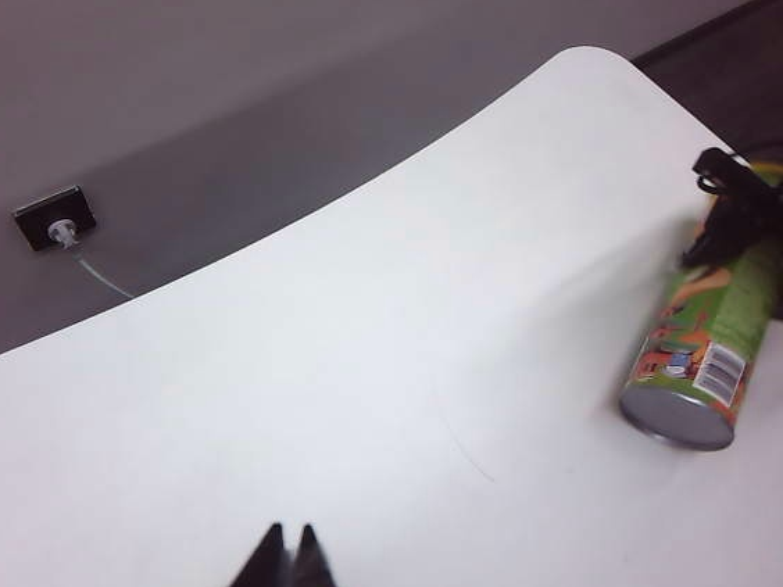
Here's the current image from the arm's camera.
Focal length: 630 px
lateral move to align with the can at <686, 386>:
right 20.4 cm
the can at <686, 386> depth along approach from the gripper tips:
23.8 cm
